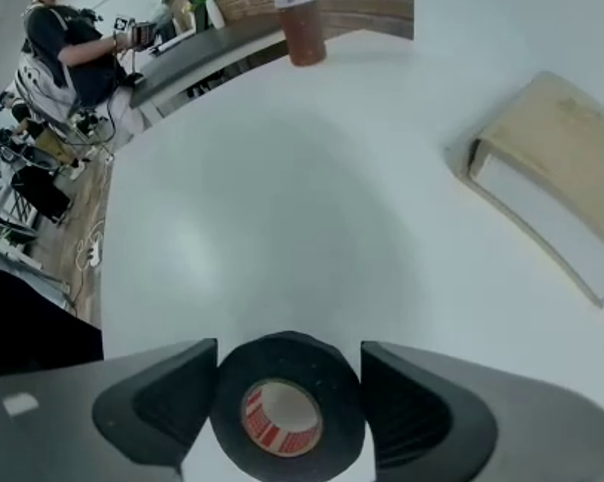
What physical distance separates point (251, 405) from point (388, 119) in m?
0.28

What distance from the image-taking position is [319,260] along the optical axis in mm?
171

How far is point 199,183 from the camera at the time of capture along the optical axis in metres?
0.24

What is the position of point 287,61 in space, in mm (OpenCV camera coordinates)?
(-25, -345, 361)

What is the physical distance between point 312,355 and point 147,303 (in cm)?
18.6

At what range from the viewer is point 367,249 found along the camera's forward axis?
16.6 centimetres

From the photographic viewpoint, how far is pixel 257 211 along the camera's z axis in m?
0.20

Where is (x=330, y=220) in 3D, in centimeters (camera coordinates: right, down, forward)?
(2.3, -1.7, 18.4)

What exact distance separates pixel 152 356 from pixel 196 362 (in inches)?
0.62

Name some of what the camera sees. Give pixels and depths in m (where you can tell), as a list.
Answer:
- flat tan box [569, 178]
- person [64, 28]
- white table [266, 199]: 0.208 m

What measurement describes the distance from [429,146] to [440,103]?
0.294ft

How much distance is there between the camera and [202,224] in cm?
21.1

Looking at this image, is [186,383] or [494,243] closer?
[186,383]

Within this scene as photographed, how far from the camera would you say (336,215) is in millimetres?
185

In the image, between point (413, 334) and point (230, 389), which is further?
point (413, 334)

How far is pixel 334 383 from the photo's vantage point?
2.96 inches

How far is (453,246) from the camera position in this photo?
0.498ft

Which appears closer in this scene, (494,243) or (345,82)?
(494,243)
